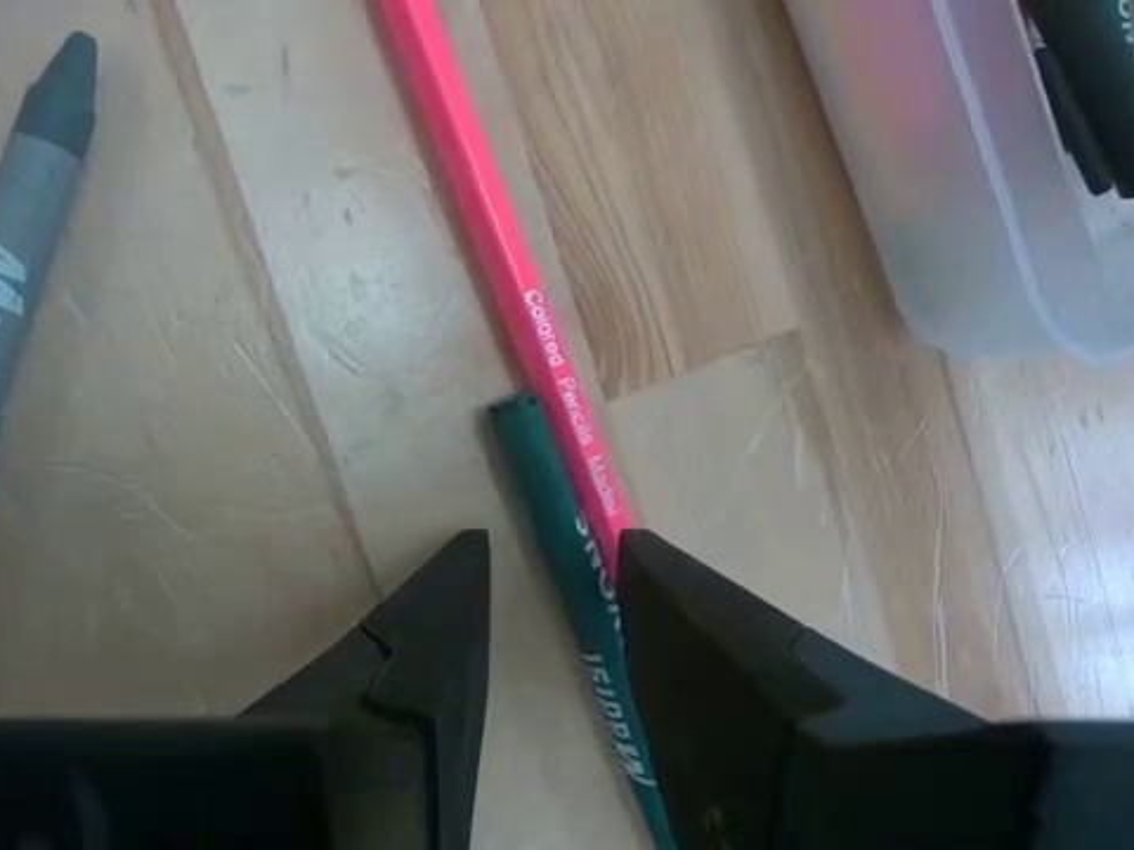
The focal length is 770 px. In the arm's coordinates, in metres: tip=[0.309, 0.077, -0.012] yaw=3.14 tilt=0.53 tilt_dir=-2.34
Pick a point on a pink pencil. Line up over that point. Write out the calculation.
Pink pencil: pixel (480, 213)
Where the gripper would land: (540, 557)
Gap right in the image ≈ -0.008 m
Gap up in the image ≈ 0.051 m
Image right, in the arm's axes = (cos(yaw), sin(yaw)) = (cos(3.14), sin(3.14)) = (-1.000, 0.002)
Image up, in the arm's axes = (-sin(yaw), cos(yaw)) = (-0.002, -1.000)
Move = gap right · image right + gap up · image up = -0.008 · (-1.000, 0.002) + 0.051 · (-0.002, -1.000) = (0.008, -0.051) m
New position = tip + move = (0.309, 0.077) + (0.008, -0.051) = (0.317, 0.026) m
Length of the move = √(0.008² + (-0.051)²) = 0.052 m
Lined up to begin with (within 0.02 m)? 0.052 ≥ 0.02, so no
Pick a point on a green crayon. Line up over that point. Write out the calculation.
Green crayon: pixel (579, 591)
Where the gripper would land: (540, 557)
Gap right in the image ≈ 0.006 m
Gap up in the image ≈ -0.005 m
Image right, in the arm's axes = (cos(yaw), sin(yaw)) = (cos(3.14), sin(3.14)) = (-1.000, 0.002)
Image up, in the arm's axes = (-sin(yaw), cos(yaw)) = (-0.002, -1.000)
Move = gap right · image right + gap up · image up = 0.006 · (-1.000, 0.002) + (-0.005) · (-0.002, -1.000) = (-0.006, 0.005) m
New position = tip + move = (0.309, 0.077) + (-0.006, 0.005) = (0.303, 0.082) m
Length of the move = √((-0.006)² + 0.005²) = 0.008 m
Lined up to begin with (within 0.02 m)? 0.008 < 0.02, so yes
